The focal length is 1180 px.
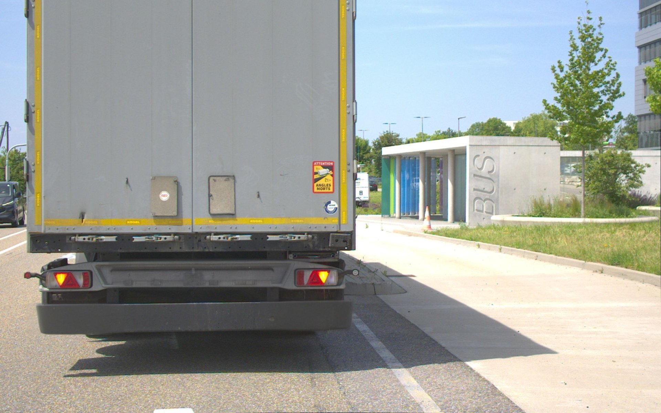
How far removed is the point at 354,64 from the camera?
29.6ft

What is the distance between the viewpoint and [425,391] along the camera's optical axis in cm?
869

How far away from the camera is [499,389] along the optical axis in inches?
341

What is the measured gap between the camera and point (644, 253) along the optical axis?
787 inches

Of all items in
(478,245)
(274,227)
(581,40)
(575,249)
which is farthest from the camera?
(581,40)

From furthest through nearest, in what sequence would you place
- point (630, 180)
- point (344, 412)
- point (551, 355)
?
1. point (630, 180)
2. point (551, 355)
3. point (344, 412)

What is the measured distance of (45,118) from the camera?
885 cm

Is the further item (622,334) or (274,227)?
(622,334)

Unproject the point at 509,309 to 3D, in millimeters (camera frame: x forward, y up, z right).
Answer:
(14514, -1309, 2225)

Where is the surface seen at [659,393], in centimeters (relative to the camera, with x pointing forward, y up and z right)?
(866, -140, 243)

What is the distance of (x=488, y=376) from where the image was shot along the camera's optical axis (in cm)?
930

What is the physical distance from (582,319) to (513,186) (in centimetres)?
2721

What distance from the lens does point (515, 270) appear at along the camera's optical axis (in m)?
21.0

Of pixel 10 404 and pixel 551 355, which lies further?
pixel 551 355

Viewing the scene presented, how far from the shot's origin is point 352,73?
29.7 ft

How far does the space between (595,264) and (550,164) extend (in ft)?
65.8

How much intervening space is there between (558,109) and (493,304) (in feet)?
65.2

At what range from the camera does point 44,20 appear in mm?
8843

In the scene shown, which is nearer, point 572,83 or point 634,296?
point 634,296

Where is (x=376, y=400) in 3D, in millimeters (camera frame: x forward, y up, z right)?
(8420, -1402, 343)

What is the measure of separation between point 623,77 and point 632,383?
26389 millimetres

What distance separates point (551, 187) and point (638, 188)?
7505mm

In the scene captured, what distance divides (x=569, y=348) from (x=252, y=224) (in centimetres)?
373
